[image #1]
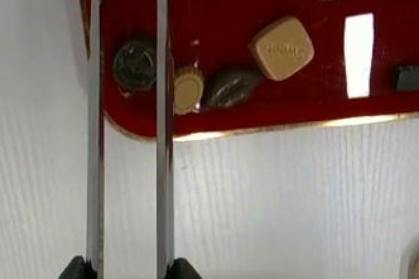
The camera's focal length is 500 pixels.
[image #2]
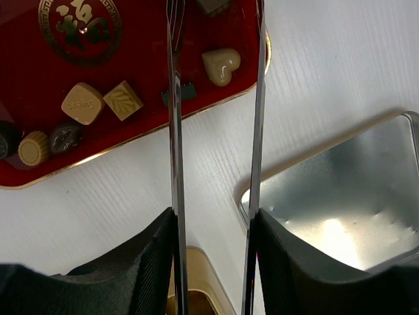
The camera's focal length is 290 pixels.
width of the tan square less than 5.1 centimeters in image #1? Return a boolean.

true

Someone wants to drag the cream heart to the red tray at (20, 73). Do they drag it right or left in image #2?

left

